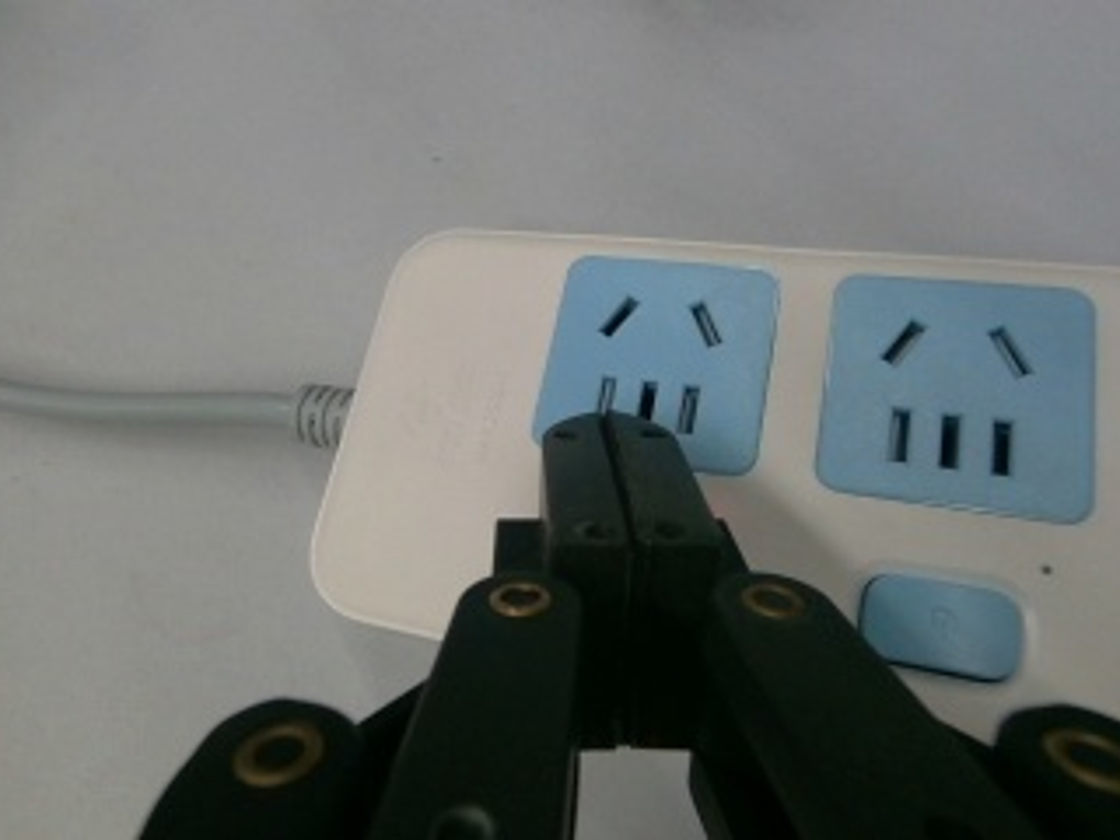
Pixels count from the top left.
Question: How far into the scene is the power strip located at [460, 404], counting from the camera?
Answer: 4.8 inches

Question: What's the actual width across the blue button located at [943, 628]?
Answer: 0.4 inches

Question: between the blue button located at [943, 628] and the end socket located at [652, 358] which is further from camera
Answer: the end socket

